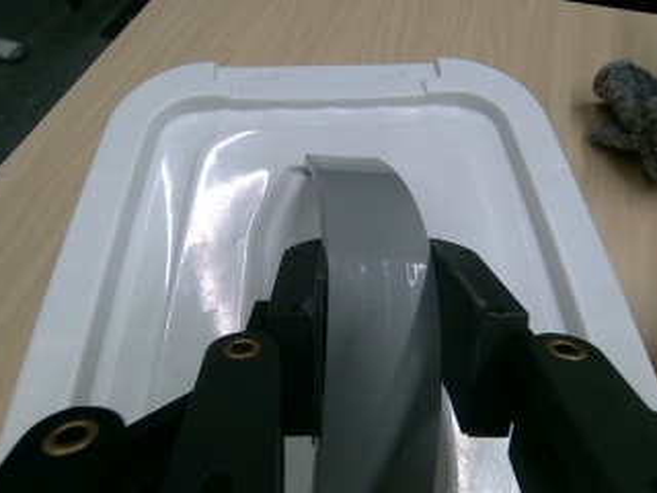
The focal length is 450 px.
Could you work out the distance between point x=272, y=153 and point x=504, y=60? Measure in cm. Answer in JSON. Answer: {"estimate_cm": 28.7}
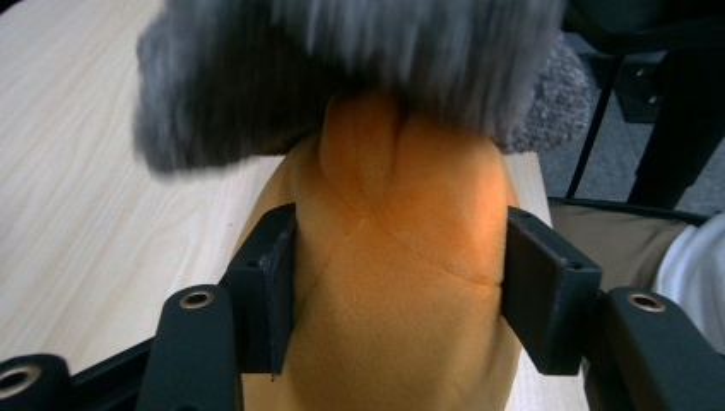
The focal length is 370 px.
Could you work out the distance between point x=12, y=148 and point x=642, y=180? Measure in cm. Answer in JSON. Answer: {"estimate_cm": 66.4}
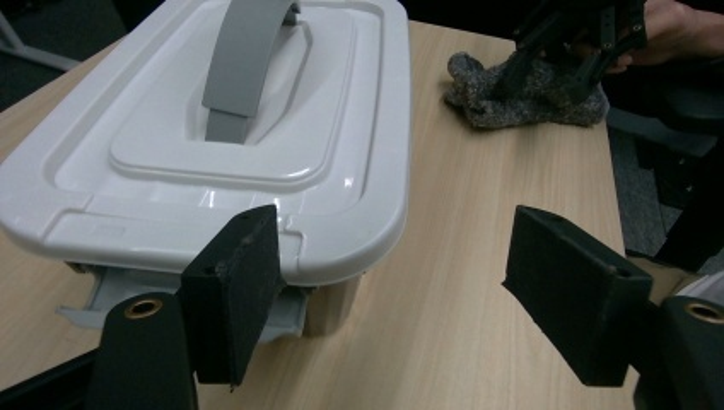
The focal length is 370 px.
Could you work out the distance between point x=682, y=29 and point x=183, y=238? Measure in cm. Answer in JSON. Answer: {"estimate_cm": 45.8}
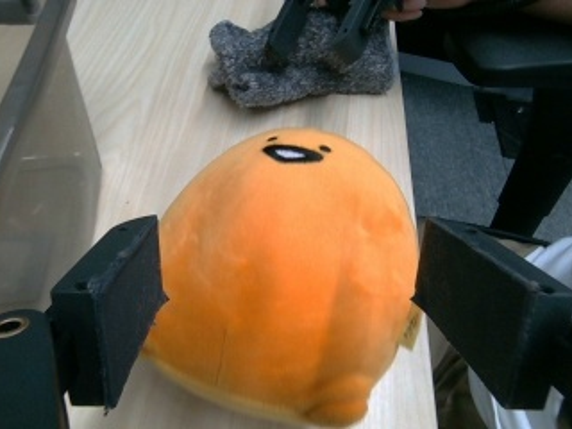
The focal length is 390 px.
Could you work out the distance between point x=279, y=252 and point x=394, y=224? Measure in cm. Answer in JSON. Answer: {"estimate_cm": 5.8}
